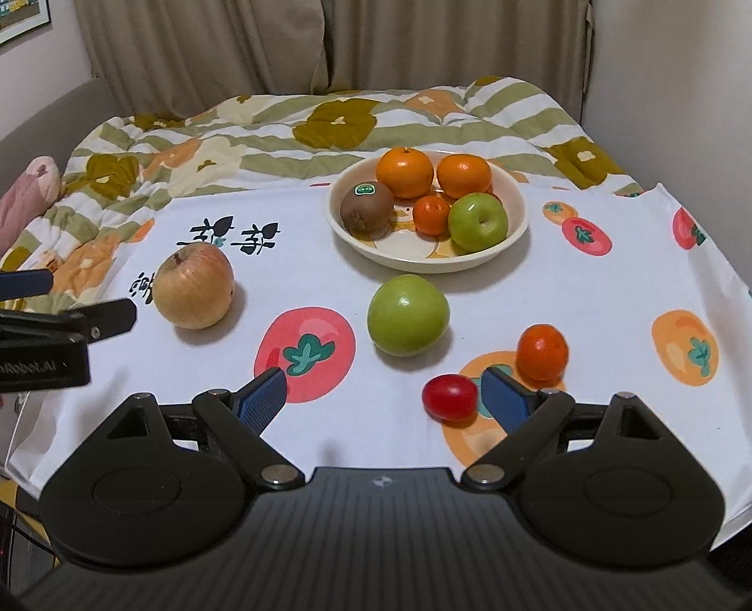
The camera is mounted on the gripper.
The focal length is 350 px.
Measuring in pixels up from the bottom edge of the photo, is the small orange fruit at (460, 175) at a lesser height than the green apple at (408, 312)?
No
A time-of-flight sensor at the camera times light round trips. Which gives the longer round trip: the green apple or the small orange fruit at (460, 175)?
The small orange fruit
